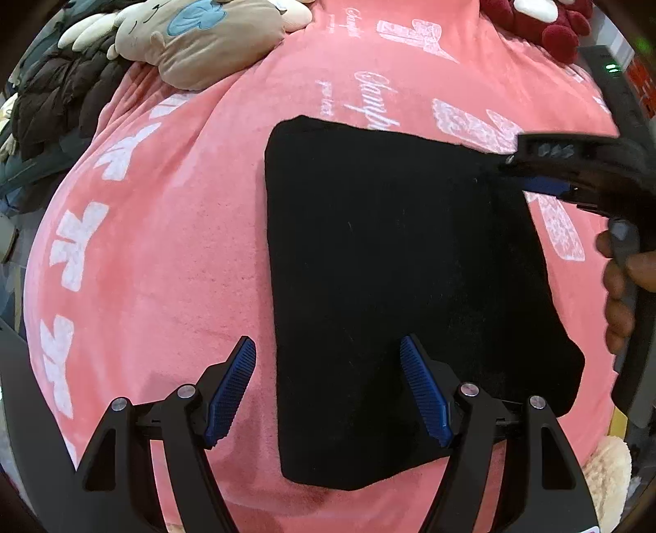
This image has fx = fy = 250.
Is it the spot at pixel (253, 338) or the spot at pixel (369, 450) that's closer to the camera?
The spot at pixel (369, 450) is closer.

Is it the spot at pixel (323, 331) or the spot at pixel (389, 71) that's closer to the camera?
The spot at pixel (323, 331) is closer.

Is it the spot at pixel (483, 415) or the spot at pixel (241, 461) that's closer to the camera?
The spot at pixel (483, 415) is closer.

From where this photo was taken, how far away is the spot at pixel (422, 296)? I need it in mm. No need to be exact.
It's roughly 151mm from the lens.

Measure the straight-line distance from the spot at pixel (389, 71) to the spot at pixel (323, 331). I need it in mm. No need to be exact.
My estimate is 394mm.

How far are the spot at pixel (253, 338) and the spot at pixel (483, 415) from each other? I need it in mm. No need to be exact.
About 138mm apart.

